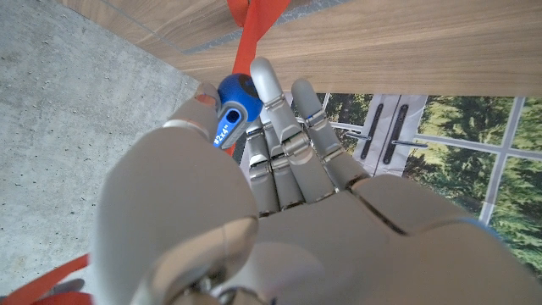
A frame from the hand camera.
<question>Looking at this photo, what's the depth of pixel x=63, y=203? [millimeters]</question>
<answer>634 mm from the camera.</answer>
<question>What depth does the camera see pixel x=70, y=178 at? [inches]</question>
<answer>About 24.9 in.</answer>
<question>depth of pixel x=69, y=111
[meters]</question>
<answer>0.599 m from the camera.</answer>
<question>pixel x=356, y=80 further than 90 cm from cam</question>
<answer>no</answer>
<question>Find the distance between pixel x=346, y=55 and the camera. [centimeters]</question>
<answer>Pixel x=346, y=55 sits about 34.3 cm away.</answer>
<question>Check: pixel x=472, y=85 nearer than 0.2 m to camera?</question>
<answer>no</answer>
